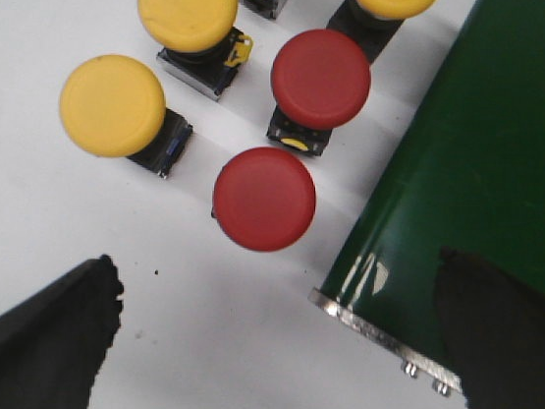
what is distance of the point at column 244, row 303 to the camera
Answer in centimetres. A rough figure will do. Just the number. 25
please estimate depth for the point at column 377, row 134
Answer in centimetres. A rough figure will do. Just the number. 25
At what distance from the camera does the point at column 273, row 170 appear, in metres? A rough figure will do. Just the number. 0.18
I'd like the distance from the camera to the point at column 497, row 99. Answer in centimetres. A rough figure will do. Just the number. 19
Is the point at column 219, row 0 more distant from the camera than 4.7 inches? yep
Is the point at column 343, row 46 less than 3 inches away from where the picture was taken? nope
